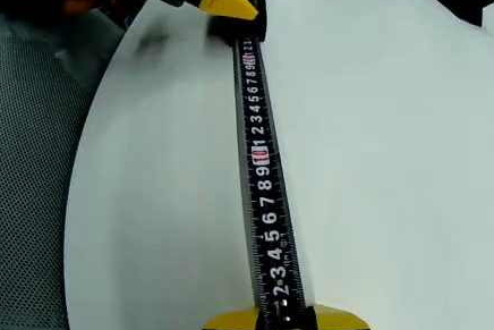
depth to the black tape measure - 12.9 centimeters.
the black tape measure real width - 2.4 centimeters.
